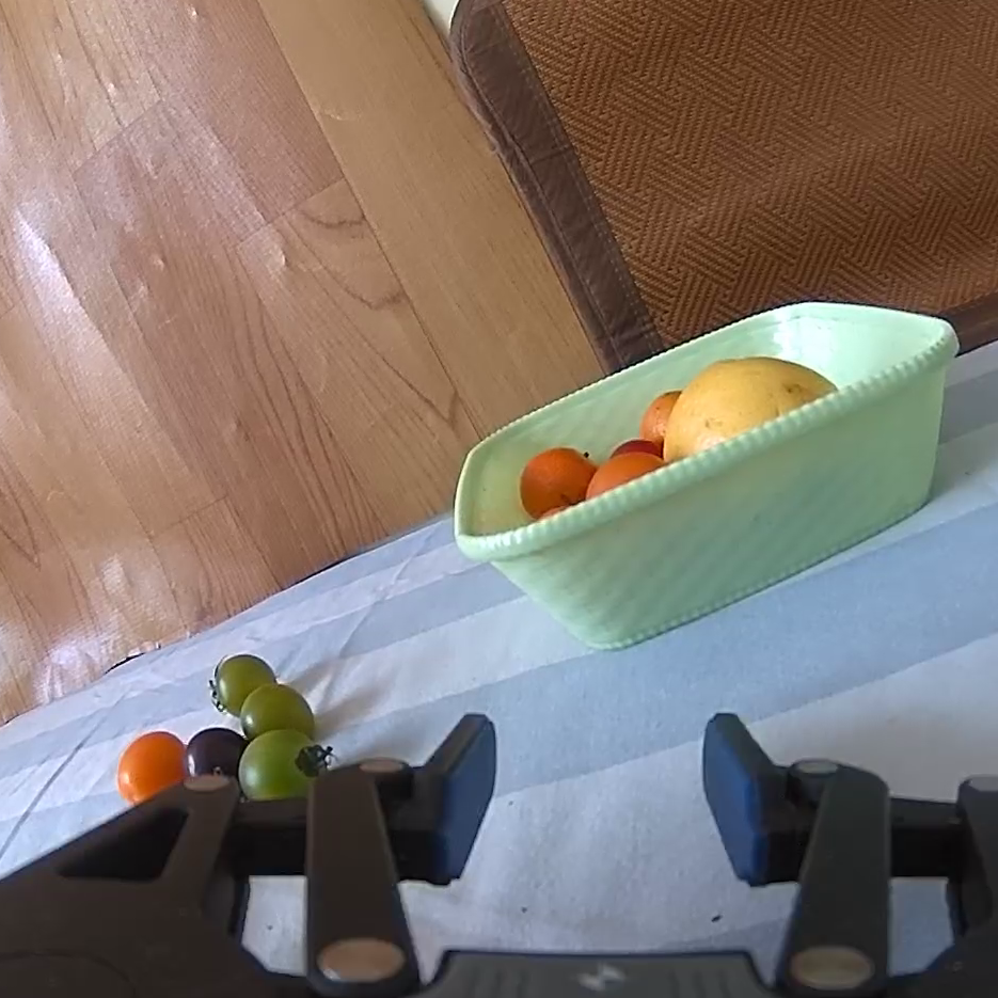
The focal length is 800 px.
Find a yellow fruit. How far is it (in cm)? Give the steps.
Pixel: (734, 396)
Edges: (666, 425), (802, 365)
Apparent size = √((802 − 666)² + (425 − 365)²) = 149 px
True size ≈ 4.6 cm
Depth = focal length × true size / apparent size = 800 × 4.6 / 149 = 24.7 cm
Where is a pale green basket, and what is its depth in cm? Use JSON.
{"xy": [706, 531], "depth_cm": 22.6}
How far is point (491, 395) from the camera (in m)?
0.485
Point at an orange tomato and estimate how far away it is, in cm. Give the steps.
Pixel: (557, 478)
Edges: (520, 492), (594, 464)
Apparent size = √((594 − 520)² + (492 − 464)²) = 79 px
True size ≈ 3.3 cm
Depth = focal length × true size / apparent size = 800 × 3.3 / 79 = 33.4 cm
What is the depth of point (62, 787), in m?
0.349
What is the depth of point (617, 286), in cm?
44.3
